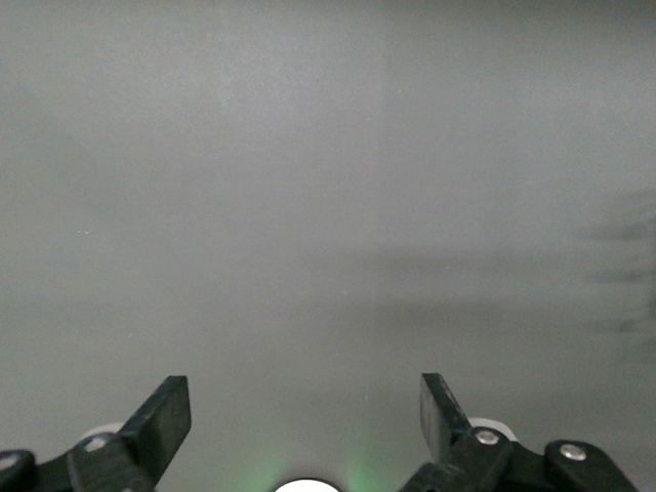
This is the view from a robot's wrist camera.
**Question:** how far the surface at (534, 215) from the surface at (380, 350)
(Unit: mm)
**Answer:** About 303 mm, straight-line.

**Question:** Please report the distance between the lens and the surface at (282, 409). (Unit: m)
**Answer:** I'd say 0.652 m.

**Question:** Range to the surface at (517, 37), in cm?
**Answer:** Somewhere near 51.0 cm.

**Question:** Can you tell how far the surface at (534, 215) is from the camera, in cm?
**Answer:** About 56.8 cm.

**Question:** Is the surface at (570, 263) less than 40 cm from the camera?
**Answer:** no

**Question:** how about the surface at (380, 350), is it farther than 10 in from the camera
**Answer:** yes

